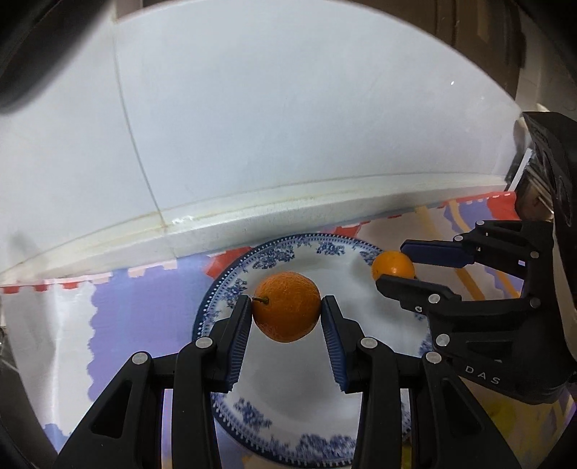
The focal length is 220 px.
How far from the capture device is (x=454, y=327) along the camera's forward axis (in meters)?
0.081

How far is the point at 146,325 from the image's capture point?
17.2cm

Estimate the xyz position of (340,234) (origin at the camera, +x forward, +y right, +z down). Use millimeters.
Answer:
(245, 62, -12)

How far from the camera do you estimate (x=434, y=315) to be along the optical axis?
0.093 meters

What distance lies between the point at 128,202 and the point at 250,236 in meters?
0.132

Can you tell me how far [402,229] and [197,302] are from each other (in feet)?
0.826

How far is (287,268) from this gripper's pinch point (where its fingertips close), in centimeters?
8.7

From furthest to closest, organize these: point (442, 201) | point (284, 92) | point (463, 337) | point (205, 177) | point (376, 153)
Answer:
1. point (442, 201)
2. point (376, 153)
3. point (205, 177)
4. point (284, 92)
5. point (463, 337)

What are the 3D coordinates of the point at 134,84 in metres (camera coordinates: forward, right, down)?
(0.102, -0.112, -0.119)

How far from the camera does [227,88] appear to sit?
0.133 metres

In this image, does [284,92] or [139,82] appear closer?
[139,82]

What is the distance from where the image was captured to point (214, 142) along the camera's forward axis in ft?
0.536

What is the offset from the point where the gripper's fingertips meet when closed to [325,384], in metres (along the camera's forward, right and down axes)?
(0.016, 0.031, 0.073)

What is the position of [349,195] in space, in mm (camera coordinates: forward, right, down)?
(238, 72, -55)

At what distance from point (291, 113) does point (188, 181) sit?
0.109m

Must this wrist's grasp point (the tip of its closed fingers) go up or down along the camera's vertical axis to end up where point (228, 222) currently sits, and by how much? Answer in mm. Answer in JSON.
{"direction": "up", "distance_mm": 57}

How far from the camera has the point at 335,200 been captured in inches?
9.23

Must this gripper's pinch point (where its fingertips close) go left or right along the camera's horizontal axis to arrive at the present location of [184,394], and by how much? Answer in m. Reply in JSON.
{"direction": "left", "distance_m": 0.029}

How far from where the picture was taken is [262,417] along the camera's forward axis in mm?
123

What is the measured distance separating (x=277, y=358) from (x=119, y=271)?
0.649 feet

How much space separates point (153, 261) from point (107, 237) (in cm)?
6.1

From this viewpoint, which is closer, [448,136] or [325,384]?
[325,384]

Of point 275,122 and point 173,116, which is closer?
point 173,116

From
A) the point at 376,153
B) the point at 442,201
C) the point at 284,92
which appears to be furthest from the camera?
the point at 442,201

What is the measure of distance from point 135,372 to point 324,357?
0.472ft

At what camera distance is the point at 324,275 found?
214 millimetres

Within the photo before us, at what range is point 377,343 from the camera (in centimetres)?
7.5
